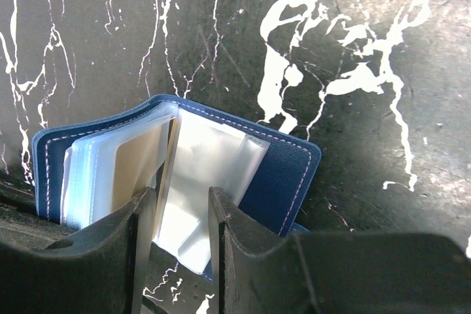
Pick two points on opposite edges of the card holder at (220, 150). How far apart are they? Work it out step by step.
Physical size ≈ 11.3 cm
Opposite edges: (39, 132), (293, 221)
Size in the image = √((293 − 39)² + (221 − 132)²) = 269 px
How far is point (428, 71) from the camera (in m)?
0.096
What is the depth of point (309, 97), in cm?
11.8
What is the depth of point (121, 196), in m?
0.123
